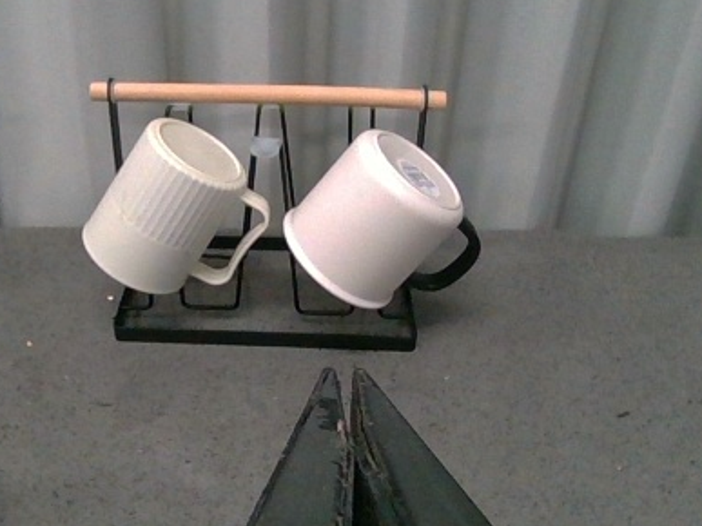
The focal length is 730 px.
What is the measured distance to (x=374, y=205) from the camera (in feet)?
1.475

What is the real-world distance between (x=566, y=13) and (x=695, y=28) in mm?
108

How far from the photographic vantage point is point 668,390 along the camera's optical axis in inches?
20.95

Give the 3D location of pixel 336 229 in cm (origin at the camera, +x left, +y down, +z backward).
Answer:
(1.0, -2.2, -46.2)

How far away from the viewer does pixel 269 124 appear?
1.760 feet

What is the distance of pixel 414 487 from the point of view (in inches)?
3.04

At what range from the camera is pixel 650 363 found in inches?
21.95

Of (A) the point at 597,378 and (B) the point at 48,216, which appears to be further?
(B) the point at 48,216

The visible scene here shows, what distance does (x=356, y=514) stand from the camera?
8.5cm

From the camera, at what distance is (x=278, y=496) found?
0.242 ft

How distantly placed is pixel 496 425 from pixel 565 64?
316 mm

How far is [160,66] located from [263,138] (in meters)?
0.181

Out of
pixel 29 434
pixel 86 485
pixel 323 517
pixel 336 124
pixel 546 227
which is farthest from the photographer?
pixel 546 227

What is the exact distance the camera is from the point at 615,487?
0.457 metres

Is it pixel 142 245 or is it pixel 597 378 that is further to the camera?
pixel 597 378

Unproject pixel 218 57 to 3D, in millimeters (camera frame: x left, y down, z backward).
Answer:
(113, -175, -598)

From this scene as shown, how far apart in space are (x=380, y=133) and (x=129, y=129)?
201 millimetres

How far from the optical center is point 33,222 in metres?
0.670

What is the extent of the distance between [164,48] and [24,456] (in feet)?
1.138

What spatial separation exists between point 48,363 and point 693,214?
0.615 meters

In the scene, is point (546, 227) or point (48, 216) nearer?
point (48, 216)

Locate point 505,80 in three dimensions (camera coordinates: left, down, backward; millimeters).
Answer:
(-134, -162, -649)

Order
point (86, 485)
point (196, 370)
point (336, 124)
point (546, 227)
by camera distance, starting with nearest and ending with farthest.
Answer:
point (86, 485)
point (196, 370)
point (336, 124)
point (546, 227)
